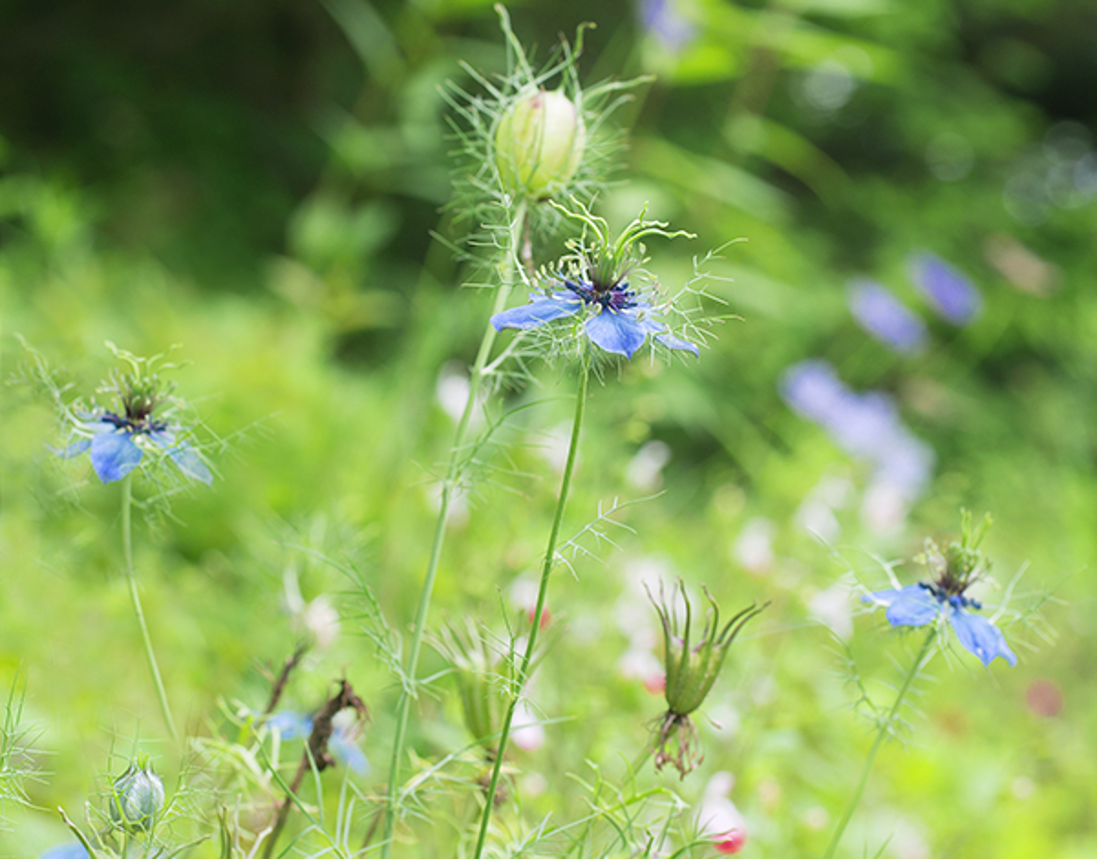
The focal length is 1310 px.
Q: How far into the scene is the spot at 94,432, counting from the camera in cm? Roughly is fine. Don't use digits.
A: Twenty-nine centimetres.
Q: Estimate how far from the lens the green stem at pixel 138,605 is. Give it in cm. Roughly is fine. Don't use digits.
A: Twenty-nine centimetres.
Q: How far from the camera would you say the spiky seed pod at pixel 692,675 is in cm? Roughly is fine. Don't use digits.
A: Twenty-eight centimetres.
Q: How far apart are the slender flower stalk at pixel 441,519 and the nigella plant at pixel 130,450 in real space, point to point in cm? Roughly is fine. Don't use digits.
A: Seven centimetres.
